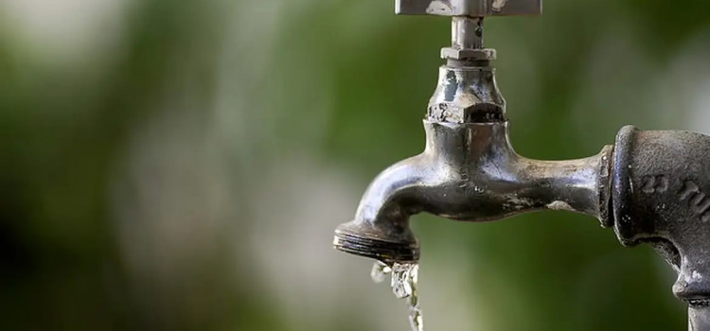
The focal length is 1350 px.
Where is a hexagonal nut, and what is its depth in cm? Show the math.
Position in the image: (468, 54)
Edges: (441, 53), (495, 54)
Size in the image = √((495 - 441)² + (54 - 53)²) = 54 px
Real size ≈ 1.7 cm
Depth = focal length · real size / size in the image = 1350 · 1.7 / 54 = 42.5 cm
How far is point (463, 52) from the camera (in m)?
0.425
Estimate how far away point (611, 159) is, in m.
0.412
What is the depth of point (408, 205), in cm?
44.2
